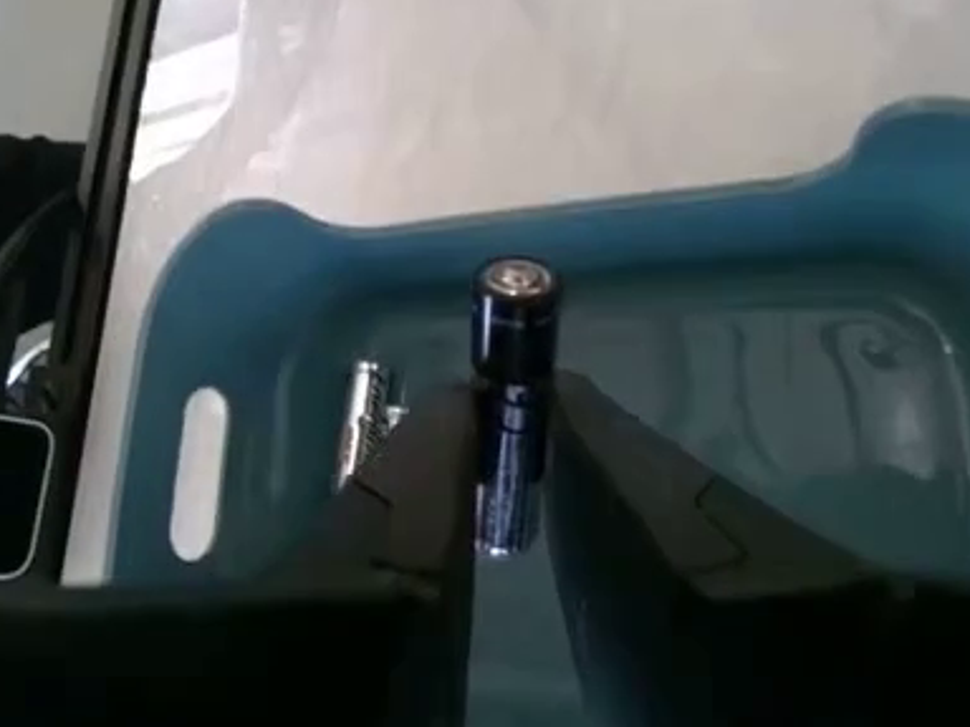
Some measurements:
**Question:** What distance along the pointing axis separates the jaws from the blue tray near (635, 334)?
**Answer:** 62 millimeters.

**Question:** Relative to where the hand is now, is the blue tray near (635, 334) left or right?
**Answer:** Right.

